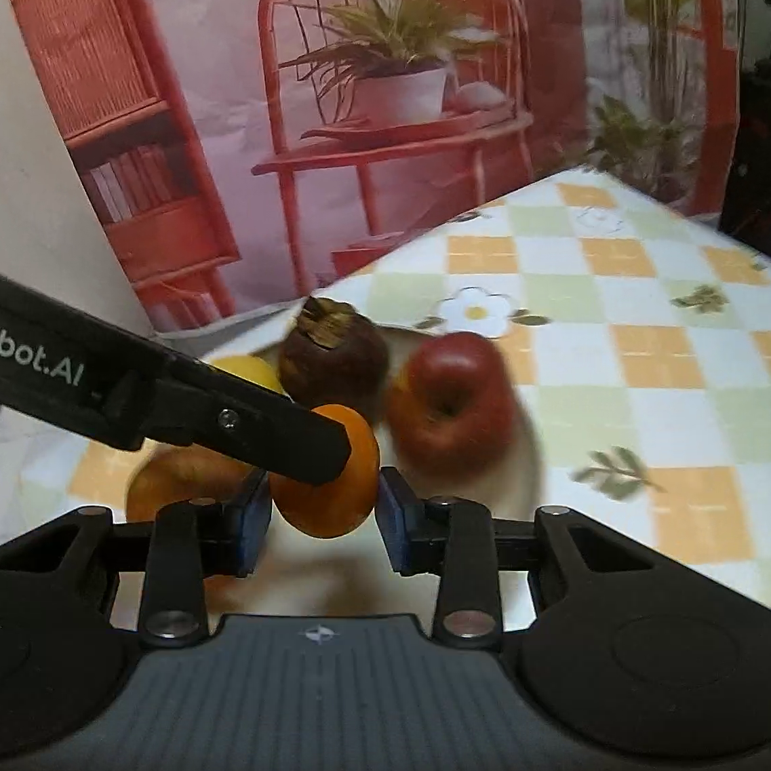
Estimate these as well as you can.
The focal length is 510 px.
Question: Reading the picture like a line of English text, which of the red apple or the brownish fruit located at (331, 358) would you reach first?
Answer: The brownish fruit

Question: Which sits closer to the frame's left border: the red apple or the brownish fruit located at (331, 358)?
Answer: The brownish fruit

